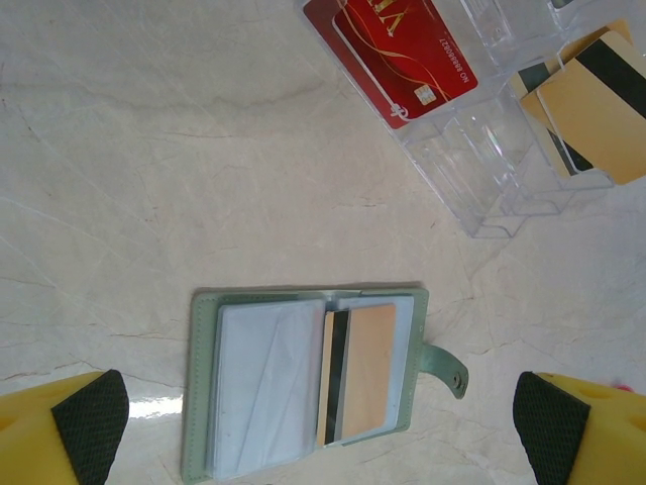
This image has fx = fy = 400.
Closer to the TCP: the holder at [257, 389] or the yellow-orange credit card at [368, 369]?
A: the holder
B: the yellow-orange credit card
A
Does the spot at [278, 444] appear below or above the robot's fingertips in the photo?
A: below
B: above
A
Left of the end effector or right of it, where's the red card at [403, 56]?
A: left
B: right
B
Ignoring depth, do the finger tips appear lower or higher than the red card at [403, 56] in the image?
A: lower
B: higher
A
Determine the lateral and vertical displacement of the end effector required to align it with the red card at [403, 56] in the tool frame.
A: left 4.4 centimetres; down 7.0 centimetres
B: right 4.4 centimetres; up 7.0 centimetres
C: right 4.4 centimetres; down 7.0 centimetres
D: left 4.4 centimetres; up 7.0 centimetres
B
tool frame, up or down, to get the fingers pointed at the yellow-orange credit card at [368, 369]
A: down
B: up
A
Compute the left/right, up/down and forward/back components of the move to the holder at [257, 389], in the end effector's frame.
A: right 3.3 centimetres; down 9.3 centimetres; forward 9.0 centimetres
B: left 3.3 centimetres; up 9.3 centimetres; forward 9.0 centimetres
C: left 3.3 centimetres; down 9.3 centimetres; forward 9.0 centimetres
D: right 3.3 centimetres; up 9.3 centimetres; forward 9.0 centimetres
C
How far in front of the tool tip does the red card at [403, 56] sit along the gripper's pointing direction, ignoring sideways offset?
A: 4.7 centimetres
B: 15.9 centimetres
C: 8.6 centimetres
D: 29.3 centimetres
B
